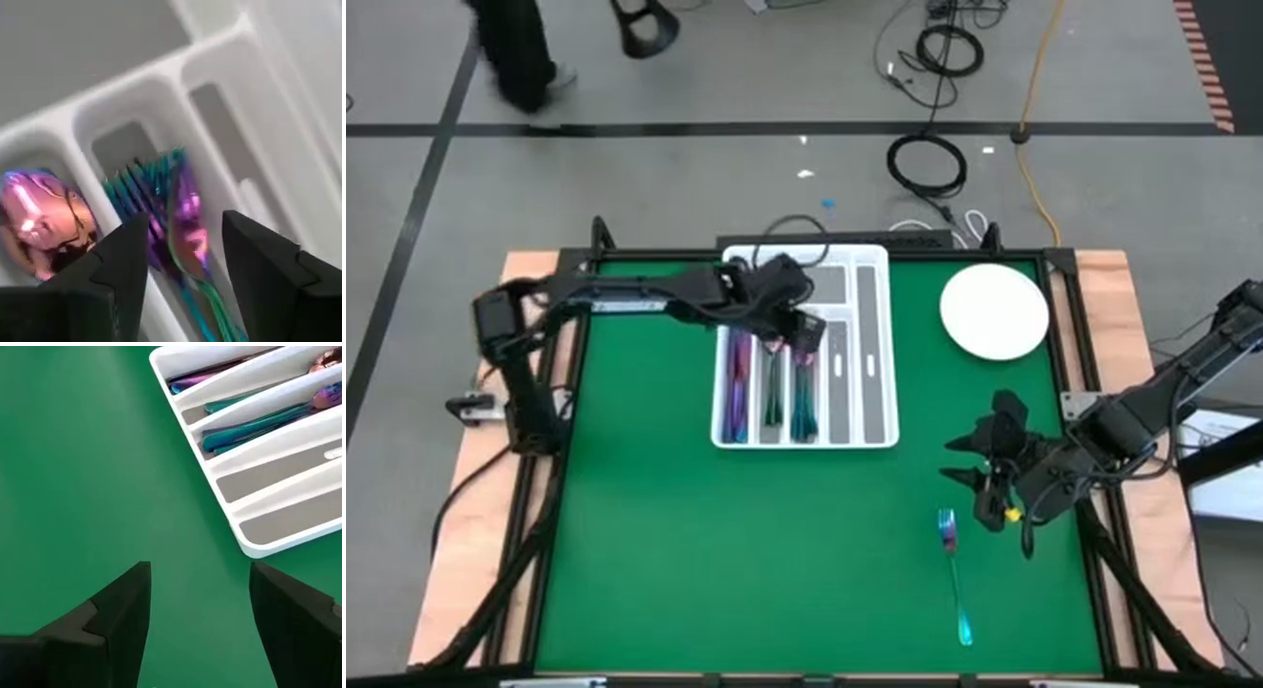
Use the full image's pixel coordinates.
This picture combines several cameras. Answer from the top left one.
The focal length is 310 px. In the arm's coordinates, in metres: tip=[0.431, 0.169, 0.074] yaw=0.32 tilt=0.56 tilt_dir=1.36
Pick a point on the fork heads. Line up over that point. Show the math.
Fork heads: at (169, 211)
Spot straight below the gripper: (137, 222)
Error right in the image: about 0.010 m
Error up in the image: about 0.006 m
Image right, in the arm's axes = (cos(yaw), sin(yaw)) = (cos(0.32), sin(0.32)) = (0.949, 0.315)
Image up, in the arm's axes = (-sin(yaw), cos(yaw)) = (-0.315, 0.949)
Move = error right * image right + error up * image up = 0.010 * (0.949, 0.315) + 0.006 * (-0.315, 0.949) = (0.008, 0.009) m
Target = tip + move = (0.431, 0.169) + (0.008, 0.009) = (0.439, 0.178) m
Distance to move = sqrt(0.008^2 + 0.009^2) = 0.012 m
Lined up to begin with (within 0.02 m)? 0.012 < 0.02, so yes
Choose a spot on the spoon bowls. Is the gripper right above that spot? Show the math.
Spoon bowls: at (38, 214)
Spot straight below the gripper: (137, 222)
Error right in the image: about -0.053 m
Error up in the image: about 0.005 m
Image right, in the arm's axes = (cos(yaw), sin(yaw)) = (cos(0.32), sin(0.32)) = (0.949, 0.315)
Image up, in the arm's axes = (-sin(yaw), cos(yaw)) = (-0.315, 0.949)
Move = error right * image right + error up * image up = -0.053 * (0.949, 0.315) + 0.005 * (-0.315, 0.949) = (-0.052, -0.012) m
Target = tip + move = (0.431, 0.169) + (-0.052, -0.012) = (0.379, 0.157) m
Distance to move = sqrt((-0.052)^2 + (-0.012)^2) = 0.053 m
Lined up (within 0.02 m)? 0.053 >= 0.02, so no
